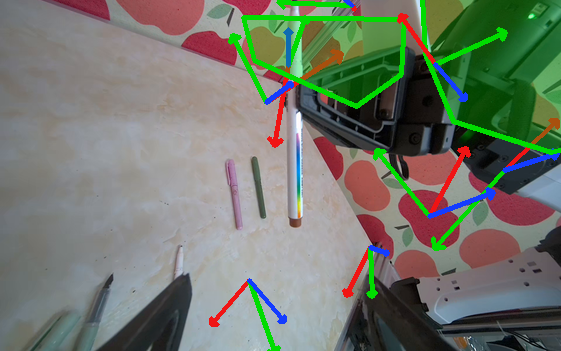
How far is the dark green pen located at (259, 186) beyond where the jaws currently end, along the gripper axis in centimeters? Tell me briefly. I'd say 31.0 cm.
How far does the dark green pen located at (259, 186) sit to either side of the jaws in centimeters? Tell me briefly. My estimate is 3.3 cm to the left.
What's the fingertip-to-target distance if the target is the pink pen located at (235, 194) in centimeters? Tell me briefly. Roughly 29.2 cm.
